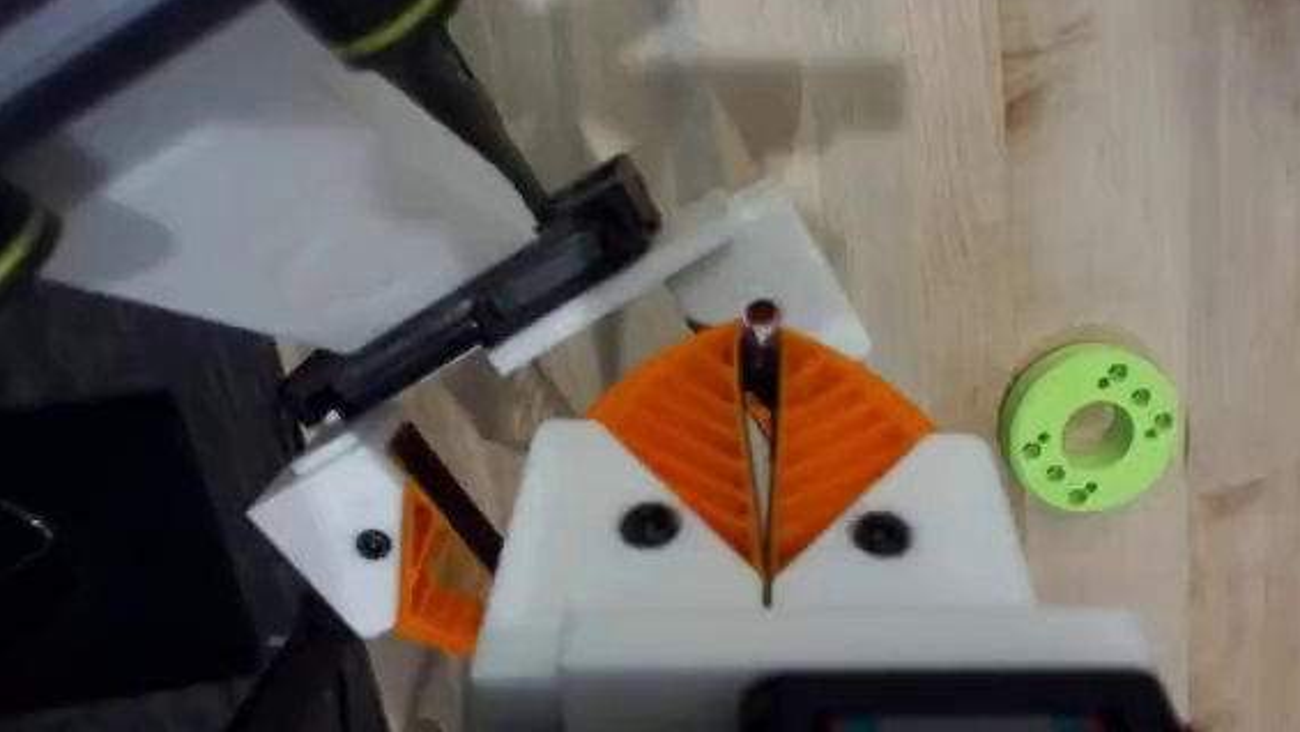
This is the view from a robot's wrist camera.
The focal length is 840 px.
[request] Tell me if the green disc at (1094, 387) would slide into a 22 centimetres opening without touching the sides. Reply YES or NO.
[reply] YES
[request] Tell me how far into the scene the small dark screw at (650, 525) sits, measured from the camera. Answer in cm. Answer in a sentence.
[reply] The small dark screw at (650, 525) lies at roughly 13 centimetres from the camera.
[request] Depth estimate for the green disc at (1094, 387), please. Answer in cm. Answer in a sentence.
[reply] In this image, the depth of the green disc at (1094, 387) is roughly 42 centimetres.
